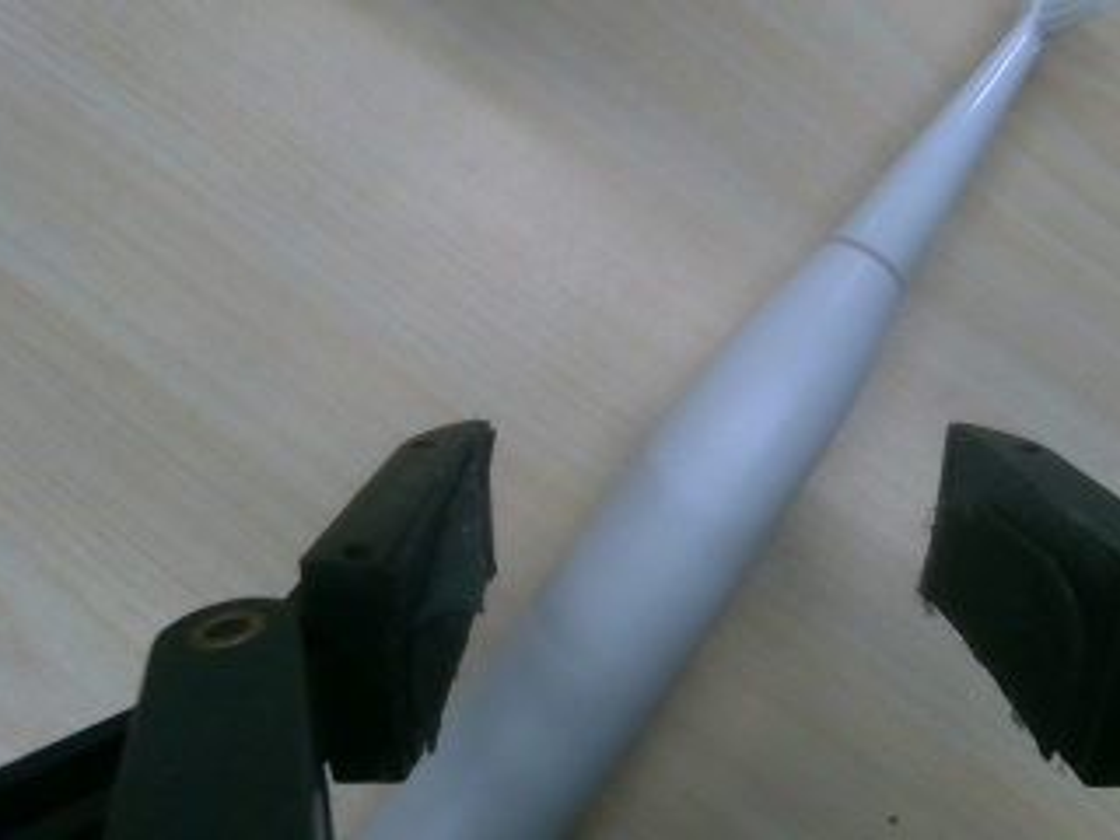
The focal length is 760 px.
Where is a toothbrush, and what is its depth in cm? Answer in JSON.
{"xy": [554, 708], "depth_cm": 12.0}
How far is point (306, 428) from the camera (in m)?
0.135
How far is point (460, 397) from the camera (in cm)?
13.8
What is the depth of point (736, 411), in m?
0.133
